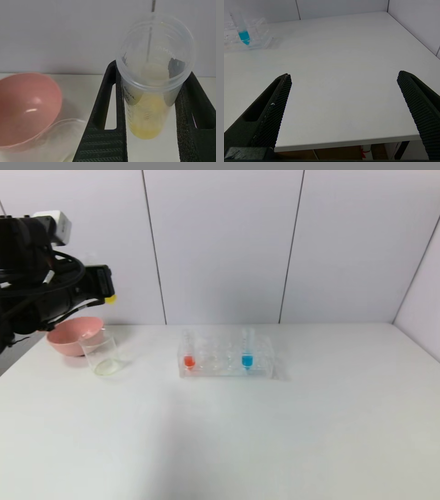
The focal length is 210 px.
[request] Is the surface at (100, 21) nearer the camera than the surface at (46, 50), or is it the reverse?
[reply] surface at (100, 21)
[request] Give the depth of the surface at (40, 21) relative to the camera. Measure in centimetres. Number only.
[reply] 39.4
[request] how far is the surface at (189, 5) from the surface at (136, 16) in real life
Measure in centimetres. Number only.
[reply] 9.6
